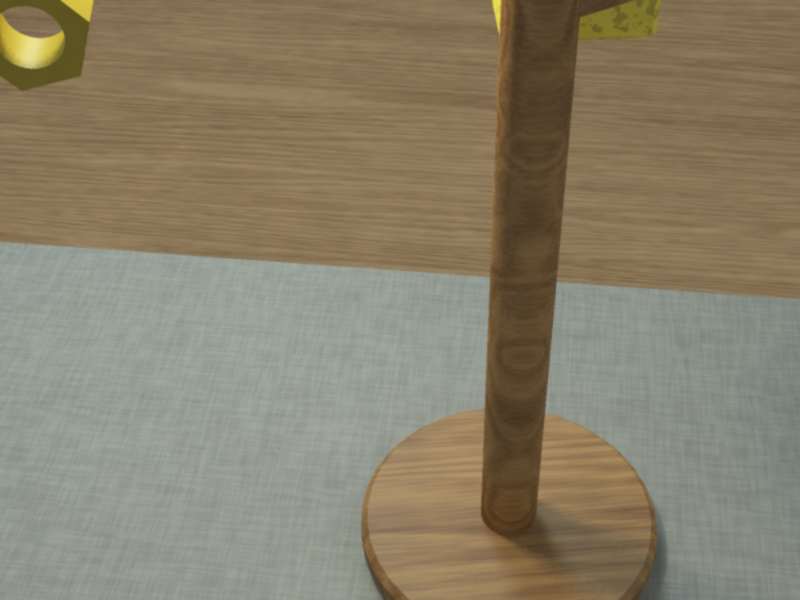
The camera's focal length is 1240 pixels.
I need to know: is the spot at pixel (791,154) nearer the camera than the spot at pixel (643,531) is? Return a boolean. Answer: false
Determine whether the spot at pixel (634,560) or the spot at pixel (349,224) is closer to the camera. Answer: spot at pixel (634,560)
From the camera, how far is the spot at pixel (472,422), in centimeters? Just the number. Answer: 59.1
How much distance separates the camera from the spot at pixel (528,555), in centimeters? Just the number. Answer: 53.4
Could you estimate how far the spot at pixel (571,579) is from the camera, in centimeters? Just the number. Answer: 52.5
